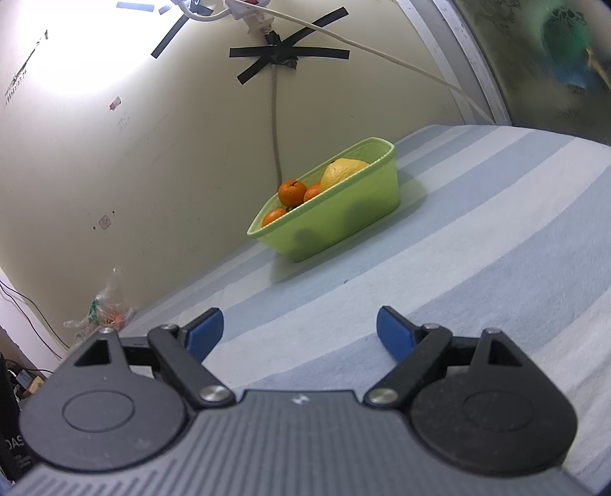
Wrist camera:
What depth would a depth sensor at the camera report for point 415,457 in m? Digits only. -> 0.036
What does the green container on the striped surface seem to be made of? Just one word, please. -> Plastic
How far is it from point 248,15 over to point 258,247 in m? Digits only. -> 0.397
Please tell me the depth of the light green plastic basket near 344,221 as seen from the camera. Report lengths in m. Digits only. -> 0.267
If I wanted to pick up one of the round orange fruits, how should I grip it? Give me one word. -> Gently
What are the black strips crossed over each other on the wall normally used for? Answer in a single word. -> Sticking
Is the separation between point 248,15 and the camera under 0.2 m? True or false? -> False
